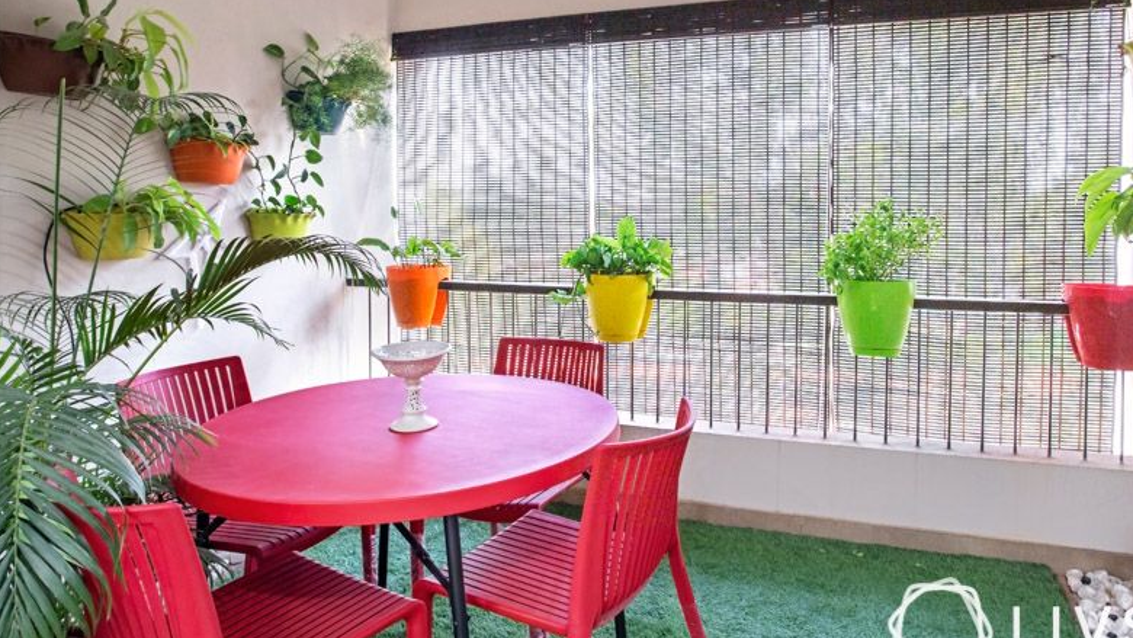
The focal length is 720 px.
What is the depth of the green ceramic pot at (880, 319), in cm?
269.1
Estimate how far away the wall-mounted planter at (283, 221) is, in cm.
293.8
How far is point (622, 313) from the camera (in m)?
2.977
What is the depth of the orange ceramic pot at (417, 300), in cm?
328.5
